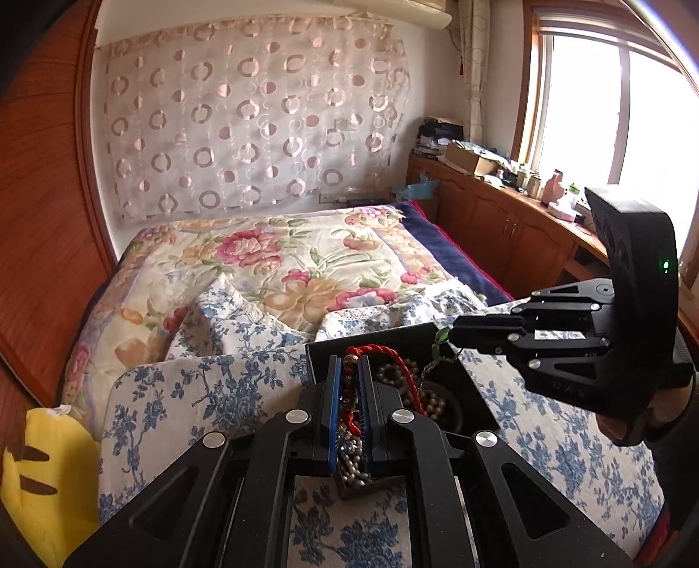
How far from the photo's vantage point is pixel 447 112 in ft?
5.991

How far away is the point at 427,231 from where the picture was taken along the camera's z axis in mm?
1235

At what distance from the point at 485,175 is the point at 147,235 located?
195.8cm

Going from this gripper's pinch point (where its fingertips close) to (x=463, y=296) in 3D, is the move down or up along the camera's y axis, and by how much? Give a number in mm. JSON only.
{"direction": "up", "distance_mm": 39}

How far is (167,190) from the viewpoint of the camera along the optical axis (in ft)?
4.928

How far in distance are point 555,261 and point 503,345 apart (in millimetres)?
1331

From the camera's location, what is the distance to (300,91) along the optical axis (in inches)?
56.63

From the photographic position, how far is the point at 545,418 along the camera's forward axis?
0.225 m

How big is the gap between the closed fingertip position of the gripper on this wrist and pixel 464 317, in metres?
0.100

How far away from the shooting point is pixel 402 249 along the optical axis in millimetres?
1089

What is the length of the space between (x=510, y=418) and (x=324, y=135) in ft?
6.583

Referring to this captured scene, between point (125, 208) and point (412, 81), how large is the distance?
2.425 metres

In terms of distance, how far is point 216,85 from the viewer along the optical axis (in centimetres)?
120.0

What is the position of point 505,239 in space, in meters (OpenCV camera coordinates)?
(0.913, -0.338, 1.359)

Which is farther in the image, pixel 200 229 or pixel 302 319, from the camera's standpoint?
pixel 200 229

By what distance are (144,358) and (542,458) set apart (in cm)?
79.3

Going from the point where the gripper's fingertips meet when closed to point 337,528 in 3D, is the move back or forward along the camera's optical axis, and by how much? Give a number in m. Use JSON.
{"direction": "forward", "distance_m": 0.021}

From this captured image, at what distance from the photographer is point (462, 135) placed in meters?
1.741

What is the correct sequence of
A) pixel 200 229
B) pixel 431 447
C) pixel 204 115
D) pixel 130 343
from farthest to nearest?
pixel 204 115 → pixel 200 229 → pixel 130 343 → pixel 431 447

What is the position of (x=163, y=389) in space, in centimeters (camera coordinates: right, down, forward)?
(-20.0, 9.9, 22.7)

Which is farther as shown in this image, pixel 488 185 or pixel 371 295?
pixel 488 185

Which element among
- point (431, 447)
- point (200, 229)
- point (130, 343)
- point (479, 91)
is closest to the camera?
point (431, 447)

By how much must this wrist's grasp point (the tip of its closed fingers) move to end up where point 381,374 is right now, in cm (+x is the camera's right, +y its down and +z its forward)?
(3.3, 4.3, 13.2)

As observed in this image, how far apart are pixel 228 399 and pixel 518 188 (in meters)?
1.906

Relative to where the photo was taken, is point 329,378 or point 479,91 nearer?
point 329,378

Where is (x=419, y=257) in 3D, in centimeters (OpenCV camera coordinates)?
(28.2, -16.0, 105.0)

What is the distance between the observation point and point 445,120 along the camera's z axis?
5.600 feet
